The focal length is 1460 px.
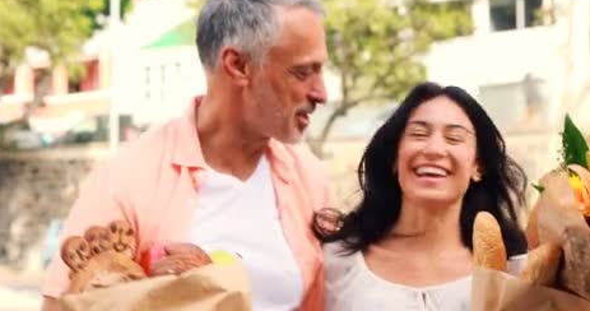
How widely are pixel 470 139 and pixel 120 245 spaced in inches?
33.5

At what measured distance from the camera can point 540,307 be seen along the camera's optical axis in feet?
7.66

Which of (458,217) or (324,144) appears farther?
(324,144)

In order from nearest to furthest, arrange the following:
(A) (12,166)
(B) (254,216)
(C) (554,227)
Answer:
(C) (554,227)
(B) (254,216)
(A) (12,166)

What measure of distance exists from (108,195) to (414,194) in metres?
0.63

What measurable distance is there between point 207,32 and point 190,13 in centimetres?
1866

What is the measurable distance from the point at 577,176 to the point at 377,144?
0.75 metres

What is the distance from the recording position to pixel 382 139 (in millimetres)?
3035

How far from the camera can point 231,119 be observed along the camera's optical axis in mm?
2742

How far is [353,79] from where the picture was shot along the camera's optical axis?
19282 millimetres

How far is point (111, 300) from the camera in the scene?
2.22 metres

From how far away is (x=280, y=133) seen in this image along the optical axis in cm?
266

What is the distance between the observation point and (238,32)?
2636mm

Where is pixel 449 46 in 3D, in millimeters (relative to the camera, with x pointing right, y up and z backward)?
(2127, 1503, -20220)

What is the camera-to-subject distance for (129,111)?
81.7 feet

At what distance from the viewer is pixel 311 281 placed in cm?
281

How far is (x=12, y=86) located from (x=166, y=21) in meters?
7.79

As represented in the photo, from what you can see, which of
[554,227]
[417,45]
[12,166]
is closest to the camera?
[554,227]

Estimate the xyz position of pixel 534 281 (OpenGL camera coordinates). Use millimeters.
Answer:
(380, -199, -2320)

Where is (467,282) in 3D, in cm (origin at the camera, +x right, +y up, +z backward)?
(33, -24, -282)

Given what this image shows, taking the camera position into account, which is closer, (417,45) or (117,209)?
(117,209)

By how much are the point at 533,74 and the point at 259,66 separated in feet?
58.9

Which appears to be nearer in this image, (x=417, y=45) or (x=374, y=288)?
(x=374, y=288)
